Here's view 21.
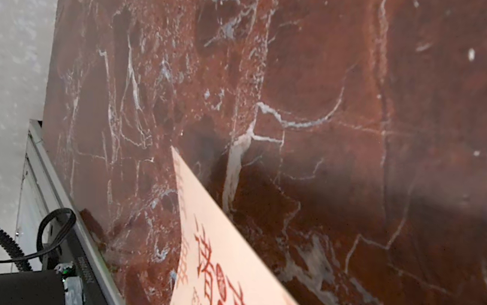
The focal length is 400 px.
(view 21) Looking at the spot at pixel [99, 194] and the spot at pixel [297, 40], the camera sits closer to the spot at pixel [297, 40].
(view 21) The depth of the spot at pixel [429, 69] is 104 millimetres.
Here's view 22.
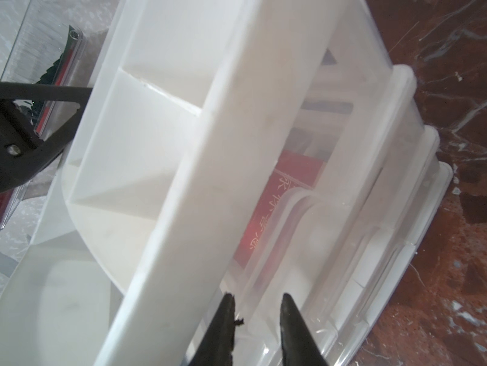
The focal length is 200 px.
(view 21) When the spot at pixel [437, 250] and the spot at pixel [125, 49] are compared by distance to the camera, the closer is the spot at pixel [437, 250].
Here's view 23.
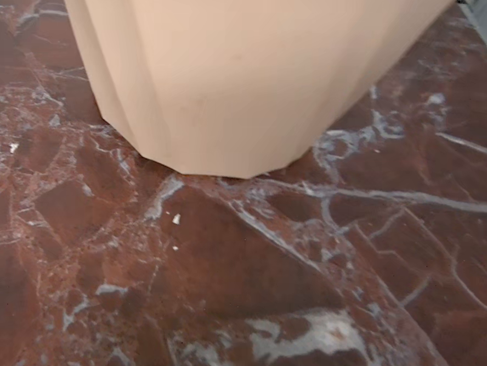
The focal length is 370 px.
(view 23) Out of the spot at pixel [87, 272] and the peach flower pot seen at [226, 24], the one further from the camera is the spot at pixel [87, 272].
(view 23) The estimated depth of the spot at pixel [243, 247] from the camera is 197 millimetres.
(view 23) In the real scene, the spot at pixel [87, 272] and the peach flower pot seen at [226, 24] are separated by 119 millimetres, point to point.
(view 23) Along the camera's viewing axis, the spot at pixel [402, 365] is 189 millimetres out.
